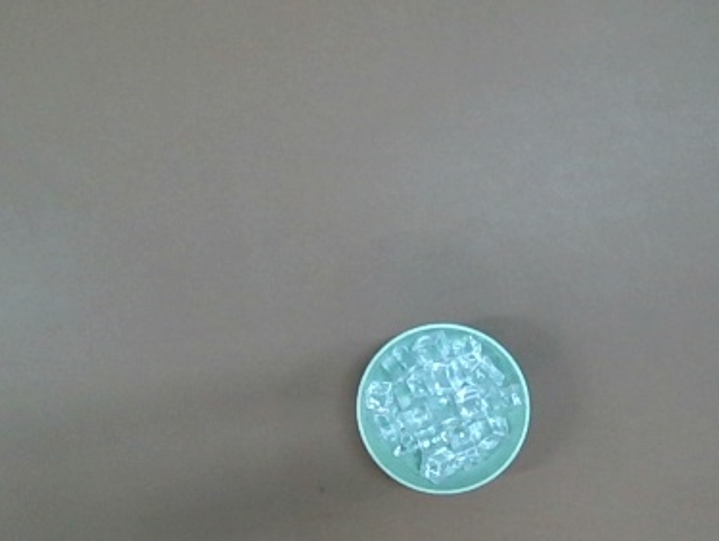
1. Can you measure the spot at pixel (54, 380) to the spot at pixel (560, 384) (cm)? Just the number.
43.2
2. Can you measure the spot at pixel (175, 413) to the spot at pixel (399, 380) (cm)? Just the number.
20.4
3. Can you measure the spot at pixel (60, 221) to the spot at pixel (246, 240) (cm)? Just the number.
15.9
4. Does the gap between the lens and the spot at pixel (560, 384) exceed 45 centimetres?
yes
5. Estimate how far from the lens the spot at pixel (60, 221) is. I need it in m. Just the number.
0.657
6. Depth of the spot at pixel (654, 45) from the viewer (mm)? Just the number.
587
